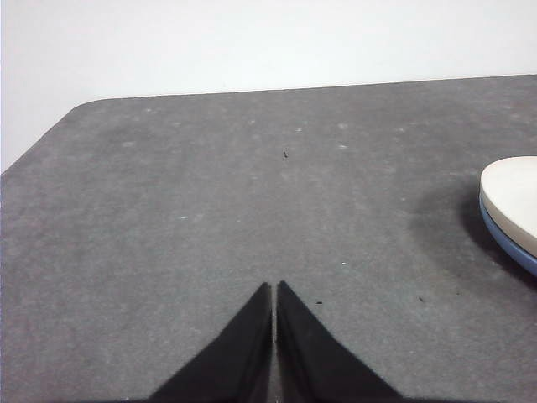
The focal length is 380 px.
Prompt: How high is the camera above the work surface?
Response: 210 mm

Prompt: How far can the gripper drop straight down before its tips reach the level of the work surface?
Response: 118 mm

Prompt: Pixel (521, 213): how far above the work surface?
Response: 16 mm

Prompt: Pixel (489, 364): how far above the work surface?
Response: 0 mm

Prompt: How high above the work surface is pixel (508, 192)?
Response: 18 mm

